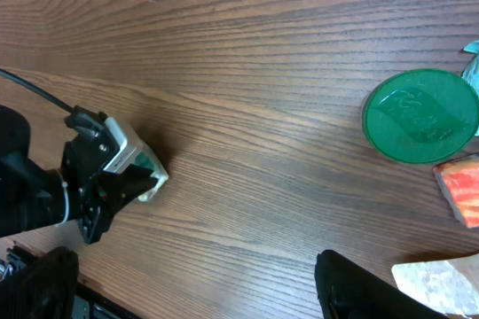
Aligning with the green-lidded jar. Lateral correction? Vertical correction, in centimeters? Round it. Use a full sentence.

In its own frame, the gripper should go toward the green-lidded jar by 15 cm to the right and 2 cm up.

How far must you still advance to be level with the green-lidded jar, in centimeters? Round it. Use a full sentence.

The along-axis distance from the fingertips to the green-lidded jar works out to 12 cm.

